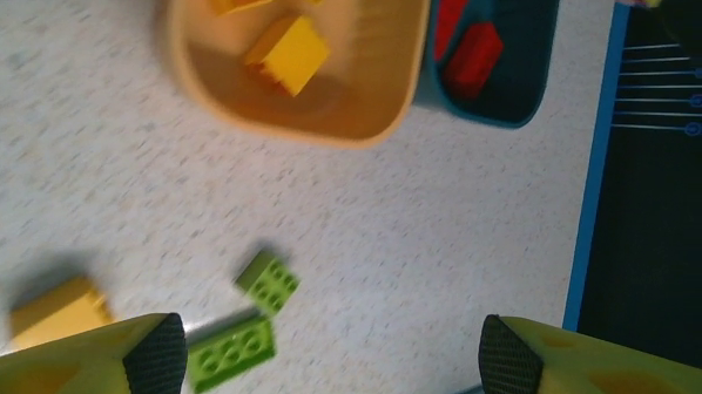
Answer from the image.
If the two vertical halves of the frame changed places, would the small yellow brick at column 74, row 308 be found to the left of the centre line?
=> no
If only the right half of the picture were kept, would the small yellow brick at column 74, row 308 be cropped out?
=> yes
